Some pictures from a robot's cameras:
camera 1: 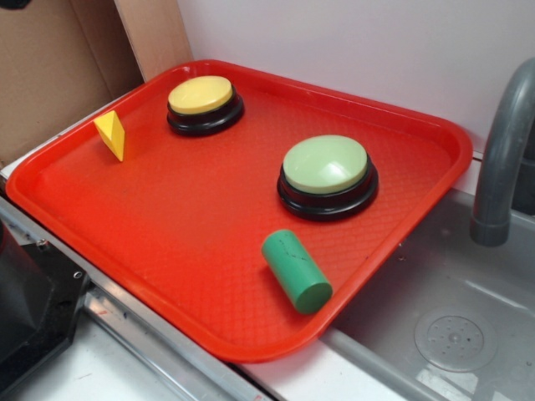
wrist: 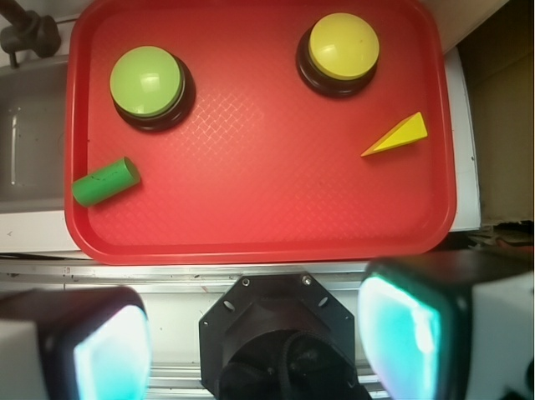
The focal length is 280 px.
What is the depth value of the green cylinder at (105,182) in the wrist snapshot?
Roughly 10.3 inches from the viewpoint.
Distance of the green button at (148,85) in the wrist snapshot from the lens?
Around 10.4 inches.
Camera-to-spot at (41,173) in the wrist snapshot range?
11.7 inches.
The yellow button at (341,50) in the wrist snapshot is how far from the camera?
The camera is 10.3 inches from the yellow button at (341,50) in the wrist snapshot.
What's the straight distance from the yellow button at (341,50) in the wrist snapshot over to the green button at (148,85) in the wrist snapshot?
approx 7.5 inches
